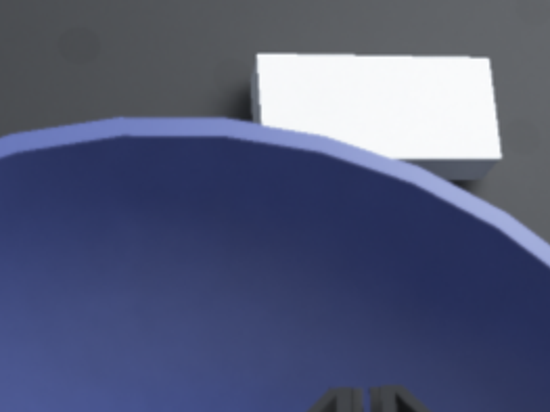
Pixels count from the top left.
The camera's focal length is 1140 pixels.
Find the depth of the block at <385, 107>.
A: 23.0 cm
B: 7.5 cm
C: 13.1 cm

A

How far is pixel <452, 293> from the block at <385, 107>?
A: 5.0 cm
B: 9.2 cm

A

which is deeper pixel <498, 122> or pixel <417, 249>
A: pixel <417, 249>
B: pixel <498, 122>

B

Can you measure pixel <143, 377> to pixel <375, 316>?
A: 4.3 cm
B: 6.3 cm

A

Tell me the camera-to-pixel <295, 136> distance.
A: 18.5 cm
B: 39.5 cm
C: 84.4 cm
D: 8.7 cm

A

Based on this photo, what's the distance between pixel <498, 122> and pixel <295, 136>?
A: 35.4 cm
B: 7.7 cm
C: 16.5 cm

B

